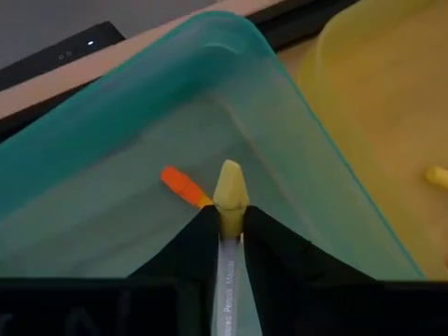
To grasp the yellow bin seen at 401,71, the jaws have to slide right.
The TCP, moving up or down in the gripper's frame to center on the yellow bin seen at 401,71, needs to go 0.051 metres up.
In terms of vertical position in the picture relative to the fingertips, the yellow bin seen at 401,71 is further up.
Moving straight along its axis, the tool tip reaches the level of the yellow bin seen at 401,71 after 0.083 metres.
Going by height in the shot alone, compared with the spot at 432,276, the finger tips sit higher.
